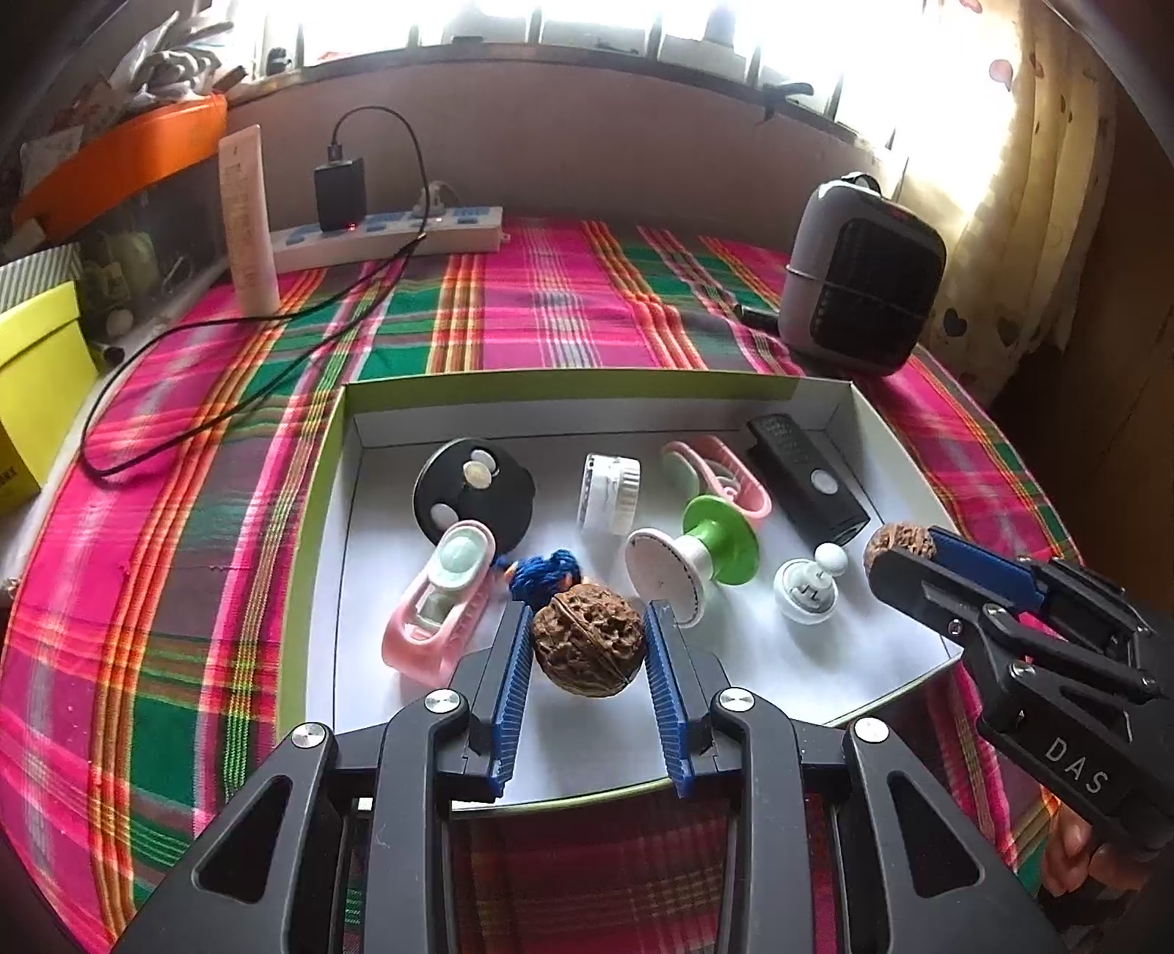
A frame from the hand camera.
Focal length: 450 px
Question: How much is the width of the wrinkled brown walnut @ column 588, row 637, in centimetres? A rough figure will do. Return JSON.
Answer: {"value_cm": 3}

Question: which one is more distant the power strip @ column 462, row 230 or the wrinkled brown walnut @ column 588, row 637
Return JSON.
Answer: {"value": "power strip"}

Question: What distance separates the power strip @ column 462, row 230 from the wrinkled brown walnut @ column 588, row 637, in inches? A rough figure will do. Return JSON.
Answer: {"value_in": 14}

